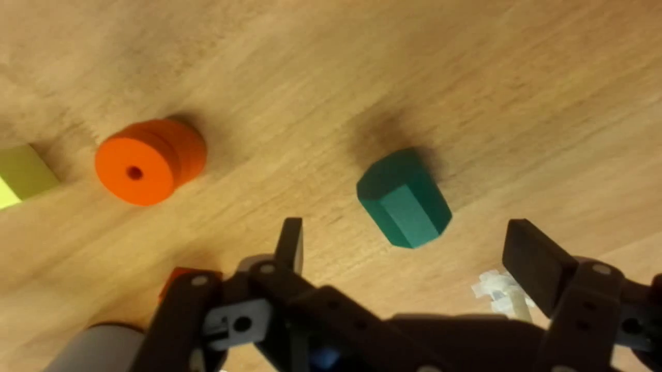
Q: To reach the orange cylindrical block at pixel (150, 159), does the yellow block at pixel (28, 179) need to go left or right, judging by the image?
A: right
Q: For a robot that picked up the orange cylindrical block at pixel (150, 159), which way would it carry it to reach the dark green block at pixel (401, 198), left or right in the frame?
A: right
Q: Is the width of the orange cylindrical block at pixel (150, 159) under 2 cm? Reply YES or NO.
A: NO
